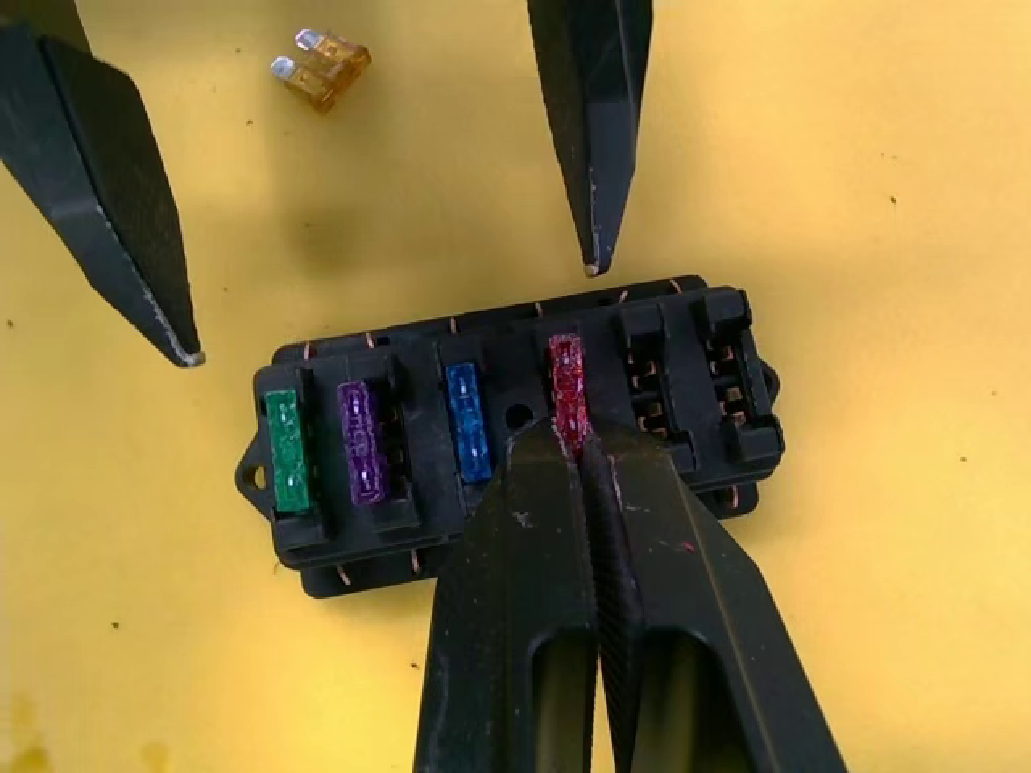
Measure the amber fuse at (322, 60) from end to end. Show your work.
Physical span ≈ 1.8 cm
Opposite edges: (296, 90), (343, 37)
Span in the image = √((343 − 296)² + (90 − 37)²) = 71 px
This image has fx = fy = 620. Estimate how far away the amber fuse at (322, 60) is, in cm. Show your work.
Depth = focal length × physical span ÷ span in the image = 620 × 1.8 ÷ 71 = 15.7 cm
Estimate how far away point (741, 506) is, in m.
0.123
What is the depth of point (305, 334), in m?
0.139
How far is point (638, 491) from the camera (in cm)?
7.1
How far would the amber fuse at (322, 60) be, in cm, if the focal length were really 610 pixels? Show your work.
Depth = focal length × physical span ÷ span in the image = 610 × 1.8 ÷ 71 = 15.5 cm
